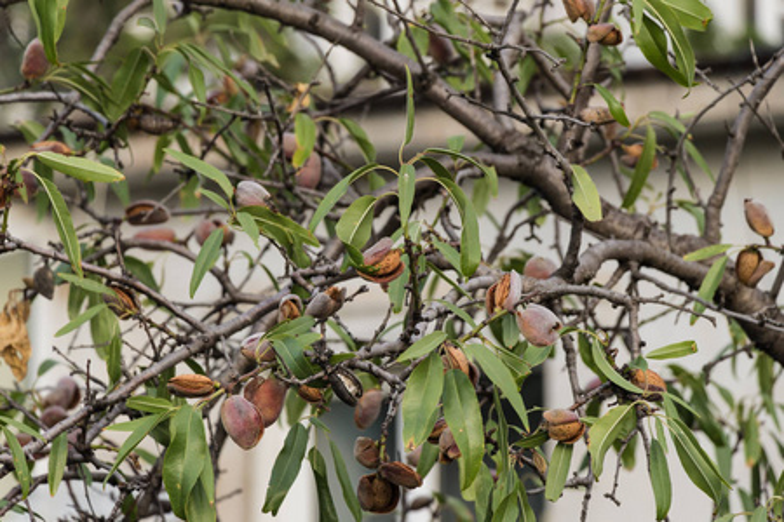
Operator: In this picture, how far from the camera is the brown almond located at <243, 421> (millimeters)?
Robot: 1075 mm
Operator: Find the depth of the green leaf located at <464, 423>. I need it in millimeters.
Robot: 1016 mm
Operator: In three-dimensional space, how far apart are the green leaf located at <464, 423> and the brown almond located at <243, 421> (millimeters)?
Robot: 157 mm
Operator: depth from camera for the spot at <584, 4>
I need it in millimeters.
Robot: 1275 mm
